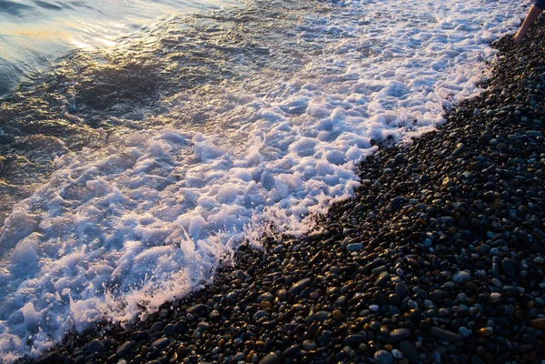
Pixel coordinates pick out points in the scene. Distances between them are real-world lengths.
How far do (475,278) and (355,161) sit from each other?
2667 mm

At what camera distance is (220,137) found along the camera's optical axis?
250 inches

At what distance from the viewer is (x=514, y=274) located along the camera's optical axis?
329 centimetres

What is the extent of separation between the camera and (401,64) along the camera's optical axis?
328 inches

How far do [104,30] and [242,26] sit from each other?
3.47 meters

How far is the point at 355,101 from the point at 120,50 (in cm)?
550

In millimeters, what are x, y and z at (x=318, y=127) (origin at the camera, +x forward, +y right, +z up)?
(6551, 768, 905)

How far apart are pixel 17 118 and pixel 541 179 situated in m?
7.74

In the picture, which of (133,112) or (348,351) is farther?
(133,112)

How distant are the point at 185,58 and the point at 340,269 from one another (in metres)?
6.61

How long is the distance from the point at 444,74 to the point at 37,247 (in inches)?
296

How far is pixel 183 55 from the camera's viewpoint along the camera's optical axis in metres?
8.80

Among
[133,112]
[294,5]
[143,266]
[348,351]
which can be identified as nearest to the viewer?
[348,351]

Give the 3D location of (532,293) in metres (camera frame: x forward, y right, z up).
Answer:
(3.12, 2.08, -0.89)

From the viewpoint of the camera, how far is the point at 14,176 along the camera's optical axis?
5.60 m

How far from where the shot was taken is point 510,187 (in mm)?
4145

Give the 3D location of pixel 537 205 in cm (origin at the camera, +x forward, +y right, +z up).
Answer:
(388, 262, -23)

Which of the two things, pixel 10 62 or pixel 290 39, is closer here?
pixel 10 62

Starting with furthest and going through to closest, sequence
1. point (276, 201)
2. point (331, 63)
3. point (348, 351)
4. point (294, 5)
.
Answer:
point (294, 5) → point (331, 63) → point (276, 201) → point (348, 351)

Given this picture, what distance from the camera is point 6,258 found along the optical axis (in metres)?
4.48

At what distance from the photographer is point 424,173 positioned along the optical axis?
4.84 m

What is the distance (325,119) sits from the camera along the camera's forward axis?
6.71 meters

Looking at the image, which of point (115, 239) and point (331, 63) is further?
point (331, 63)
